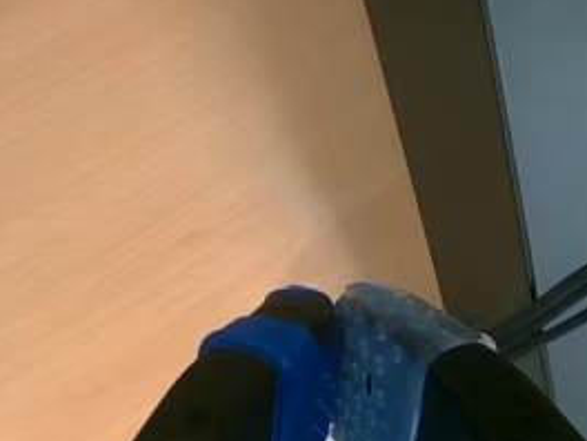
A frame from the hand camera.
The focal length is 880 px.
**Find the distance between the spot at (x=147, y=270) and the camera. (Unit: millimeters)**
320 mm

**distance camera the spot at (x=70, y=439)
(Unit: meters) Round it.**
0.34 m

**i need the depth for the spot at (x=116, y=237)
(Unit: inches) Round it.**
12 in

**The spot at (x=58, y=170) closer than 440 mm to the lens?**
yes

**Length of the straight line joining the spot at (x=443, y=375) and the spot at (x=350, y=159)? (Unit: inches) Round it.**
10 in

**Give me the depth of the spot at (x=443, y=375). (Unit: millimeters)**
99 mm

